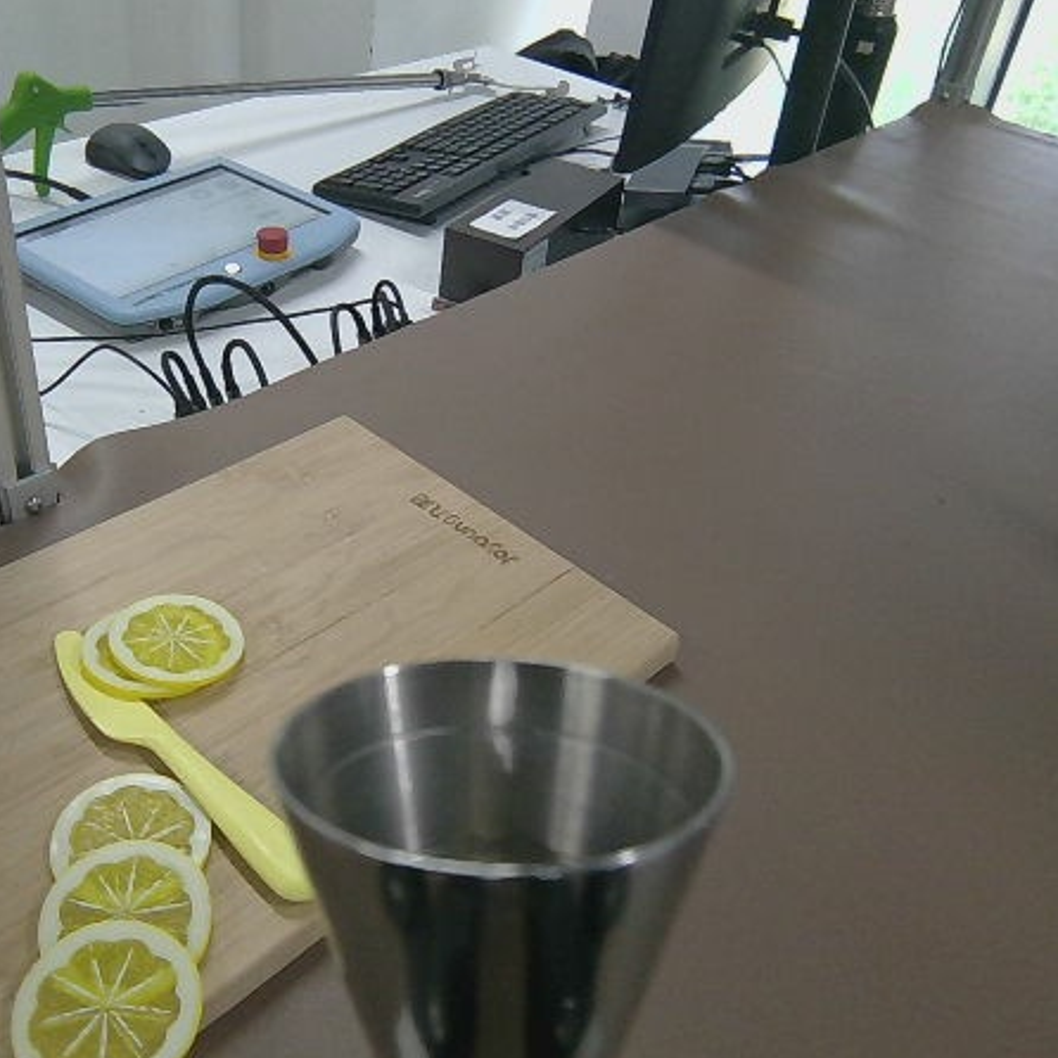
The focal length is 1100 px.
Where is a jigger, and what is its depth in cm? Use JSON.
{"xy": [501, 821], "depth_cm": 16.9}
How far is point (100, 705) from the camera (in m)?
0.45
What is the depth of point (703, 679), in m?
0.52
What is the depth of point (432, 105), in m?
1.44
